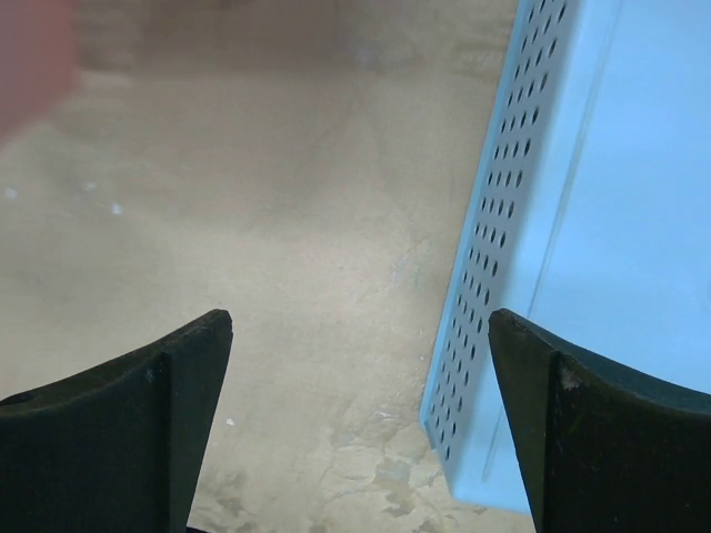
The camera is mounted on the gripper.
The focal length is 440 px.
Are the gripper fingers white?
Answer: No, they're dark.
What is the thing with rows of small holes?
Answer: It is a light blue plastic basket or bin.
Which is nearest the camera out of the surface at (333, 73) and the blue basket near (606, 233)?
Answer: blue basket near (606, 233)
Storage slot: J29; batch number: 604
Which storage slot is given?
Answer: The storage slot is J29.
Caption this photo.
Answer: A gripper's two dark fingers reach over a worn beige surface beside a light blue plastic container.
What depth would a depth sensor at the camera report for the surface at (659, 87)? (Unit: cm) Digits only.
Answer: 16.6
